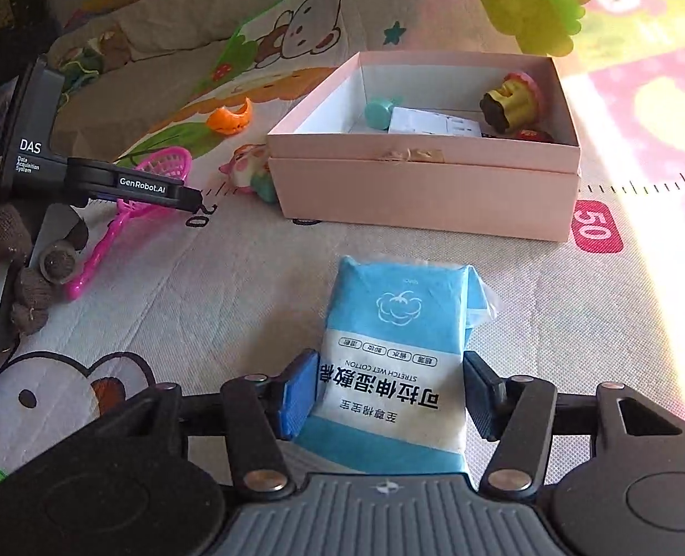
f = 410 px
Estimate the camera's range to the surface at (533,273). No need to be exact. 23 centimetres
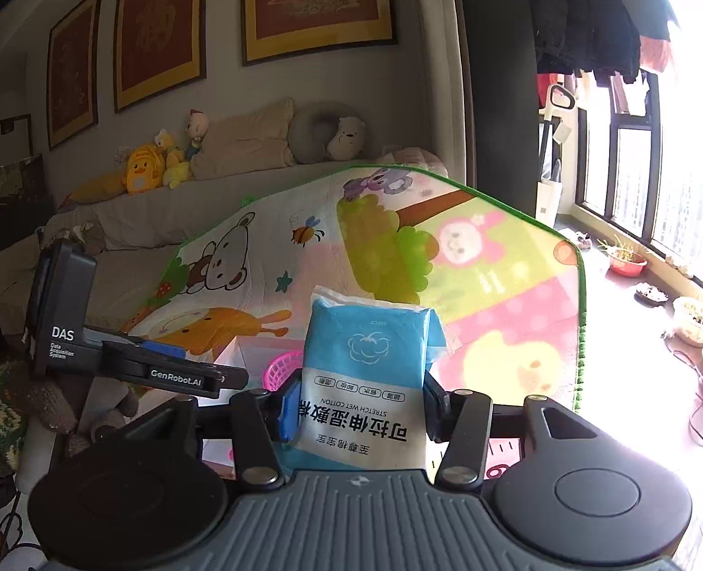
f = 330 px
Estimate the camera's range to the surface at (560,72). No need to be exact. 136 centimetres
